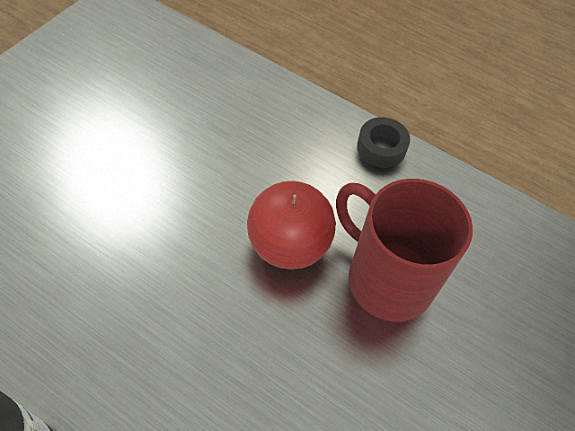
Q: How far back from the lens is the mug at pixel (411, 235), in mm? No need to be exact.
A: 518 mm.
Q: Roughly how far is the point at (432, 250) from the mug at pixel (411, 235) in the actual scene, in mm? No need to be exact.
A: 23 mm.
Q: What is the distance between the point at (128, 250) and the point at (394, 81), measured point to point, in mm? No need to be exact.
A: 1535 mm.
Q: Say the depth of the point at (128, 250). Give it in mm. No need to be exact.
A: 524 mm.
Q: How far into the scene is the point at (394, 81), counting from the camera, in mm? No need to be exact.
A: 1894 mm.
Q: Camera-to-point at (413, 116) range, in mm? No need to be exact.
A: 1816 mm.
Q: farther from camera: the point at (289, 174) than the point at (304, 245)? Return a boolean.
A: True
Q: quick q: the point at (432, 250) under 890 mm from the cam? Return a boolean.
A: True
